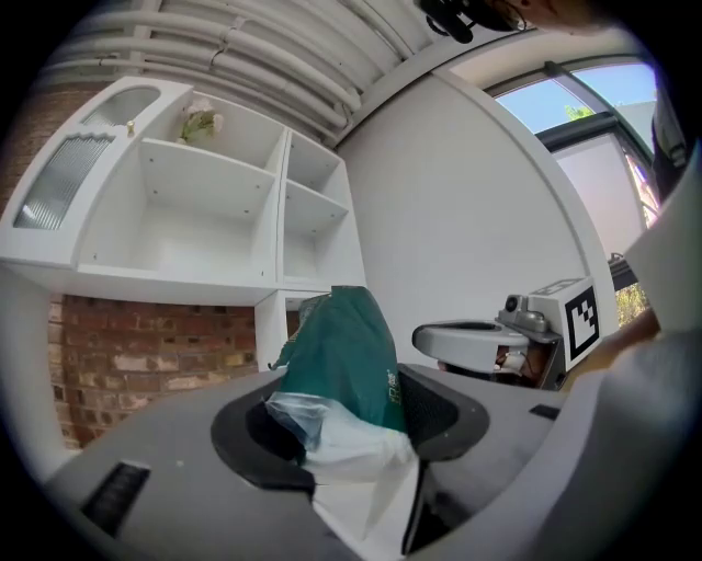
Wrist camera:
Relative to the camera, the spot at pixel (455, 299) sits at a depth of 25.0 inches.
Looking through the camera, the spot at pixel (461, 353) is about 4.8 inches away.
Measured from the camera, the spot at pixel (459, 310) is 24.4 inches away.
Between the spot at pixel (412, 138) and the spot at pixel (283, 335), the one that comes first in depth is the spot at pixel (283, 335).
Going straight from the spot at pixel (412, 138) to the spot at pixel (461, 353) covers 46.6 inches.
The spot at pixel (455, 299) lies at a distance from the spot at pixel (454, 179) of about 22.5 inches.
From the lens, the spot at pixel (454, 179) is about 25.5 inches away.
